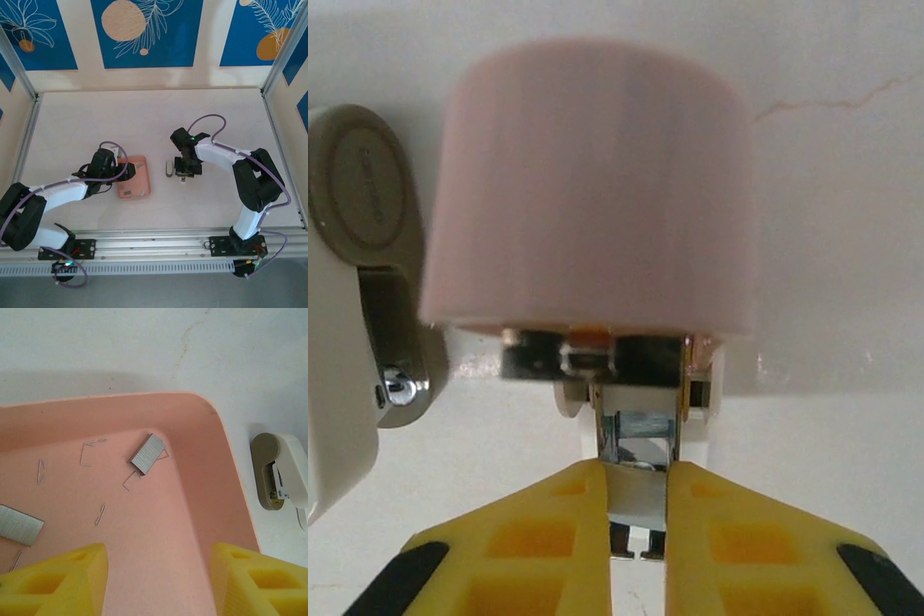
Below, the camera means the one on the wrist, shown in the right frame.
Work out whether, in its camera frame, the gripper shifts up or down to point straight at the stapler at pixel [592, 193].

Up.

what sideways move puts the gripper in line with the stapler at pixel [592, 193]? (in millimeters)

6 millimeters left.

